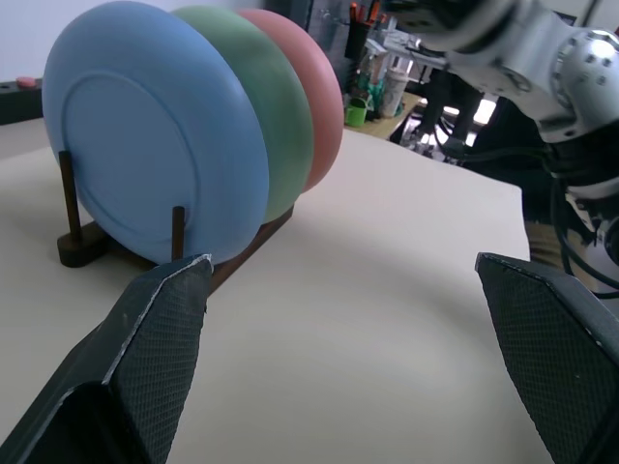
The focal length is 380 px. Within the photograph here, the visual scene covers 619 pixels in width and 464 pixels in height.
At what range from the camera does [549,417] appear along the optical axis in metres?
0.070

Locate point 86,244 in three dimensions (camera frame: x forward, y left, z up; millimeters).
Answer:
(322, 191, -8)

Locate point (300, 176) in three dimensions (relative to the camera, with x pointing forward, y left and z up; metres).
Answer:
(0.319, 0.009, 0.048)

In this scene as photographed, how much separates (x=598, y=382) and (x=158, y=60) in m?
0.237

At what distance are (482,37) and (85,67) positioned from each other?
9.68 inches

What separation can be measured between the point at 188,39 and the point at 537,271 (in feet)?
0.716

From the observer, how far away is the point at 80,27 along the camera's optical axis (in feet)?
0.740

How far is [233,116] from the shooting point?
22.3 centimetres

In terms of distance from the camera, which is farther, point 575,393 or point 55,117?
point 55,117

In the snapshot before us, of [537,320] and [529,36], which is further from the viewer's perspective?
[529,36]

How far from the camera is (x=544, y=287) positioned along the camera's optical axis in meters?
0.073

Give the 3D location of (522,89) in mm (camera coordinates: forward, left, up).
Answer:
(266, -148, 102)

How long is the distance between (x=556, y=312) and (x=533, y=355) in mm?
12

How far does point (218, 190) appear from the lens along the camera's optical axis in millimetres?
240

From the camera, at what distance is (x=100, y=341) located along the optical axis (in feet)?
0.201

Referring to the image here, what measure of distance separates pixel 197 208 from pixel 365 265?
0.212 m

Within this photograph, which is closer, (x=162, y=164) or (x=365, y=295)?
(x=162, y=164)

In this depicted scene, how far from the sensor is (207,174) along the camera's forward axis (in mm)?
235

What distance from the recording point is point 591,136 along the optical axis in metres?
0.263

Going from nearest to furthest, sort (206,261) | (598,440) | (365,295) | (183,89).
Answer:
(598,440) → (206,261) → (183,89) → (365,295)

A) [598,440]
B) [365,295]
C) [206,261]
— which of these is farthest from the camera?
[365,295]

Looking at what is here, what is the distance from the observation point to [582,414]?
6.2cm

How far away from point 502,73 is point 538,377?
9.54 inches
